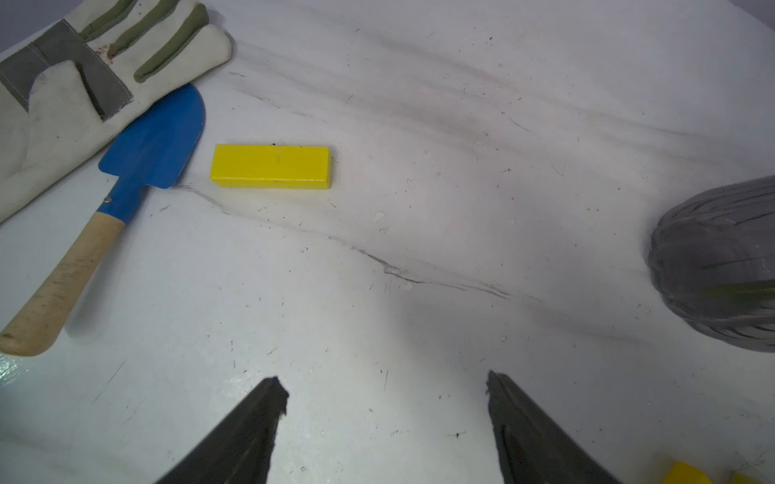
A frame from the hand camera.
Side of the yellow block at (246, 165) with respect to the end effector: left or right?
Left

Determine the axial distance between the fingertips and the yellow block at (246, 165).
Approximately 154mm

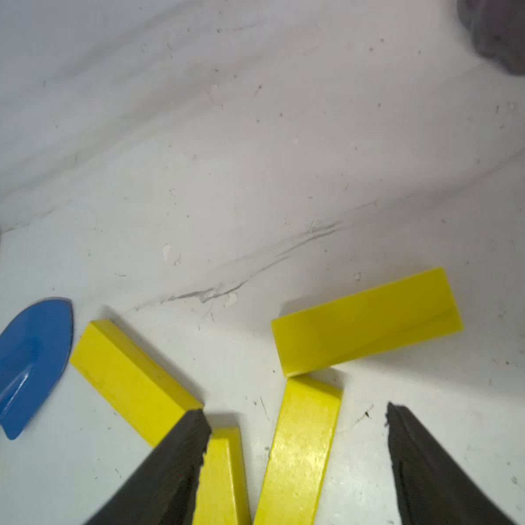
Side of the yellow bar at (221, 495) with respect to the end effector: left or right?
Left

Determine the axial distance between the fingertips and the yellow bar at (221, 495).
Approximately 26mm

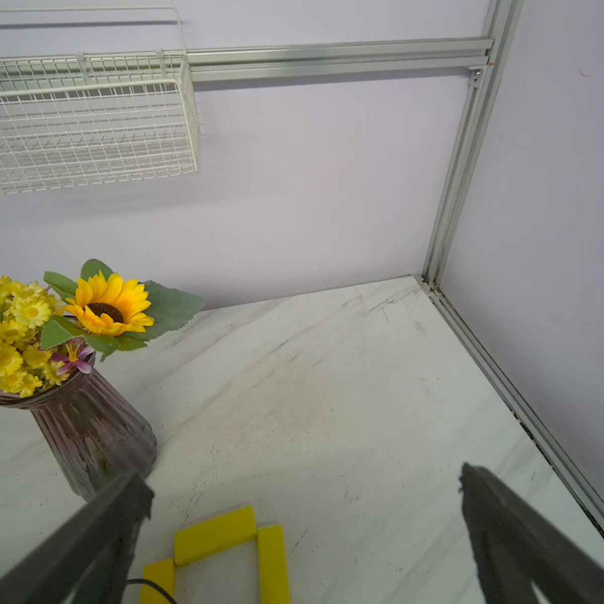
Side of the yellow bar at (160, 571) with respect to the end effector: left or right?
Left

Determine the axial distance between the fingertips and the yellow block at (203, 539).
Approximately 166mm

